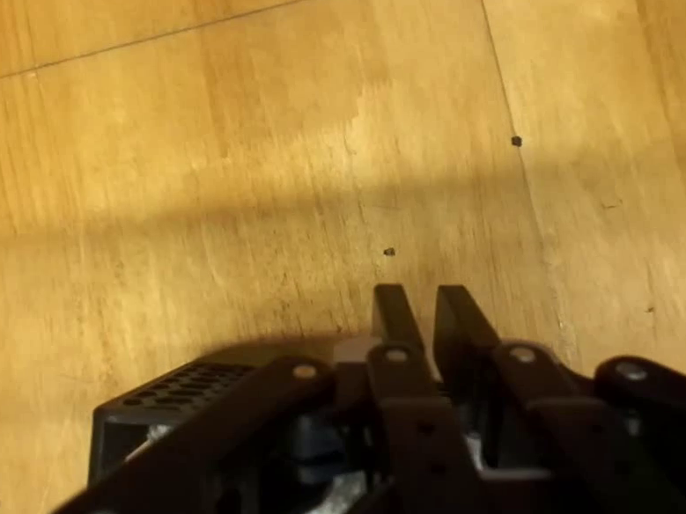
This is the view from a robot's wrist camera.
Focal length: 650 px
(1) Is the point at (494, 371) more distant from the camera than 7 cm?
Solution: yes
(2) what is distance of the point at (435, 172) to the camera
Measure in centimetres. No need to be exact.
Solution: ~34 cm
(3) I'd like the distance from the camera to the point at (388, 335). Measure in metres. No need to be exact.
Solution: ~0.13 m
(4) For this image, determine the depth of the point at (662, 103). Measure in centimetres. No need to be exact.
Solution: ~34 cm
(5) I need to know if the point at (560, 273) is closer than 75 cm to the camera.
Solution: yes
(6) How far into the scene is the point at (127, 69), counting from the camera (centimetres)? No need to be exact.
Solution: ~34 cm
